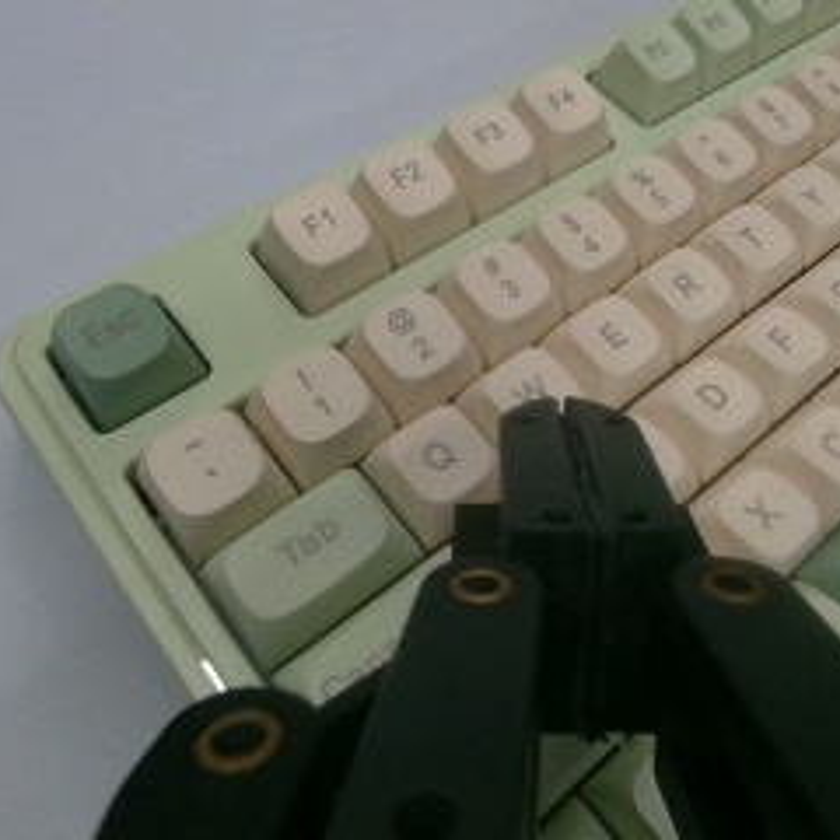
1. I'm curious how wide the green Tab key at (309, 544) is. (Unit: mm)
18
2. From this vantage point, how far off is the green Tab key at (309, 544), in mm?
107
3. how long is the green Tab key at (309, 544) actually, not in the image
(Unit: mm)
27
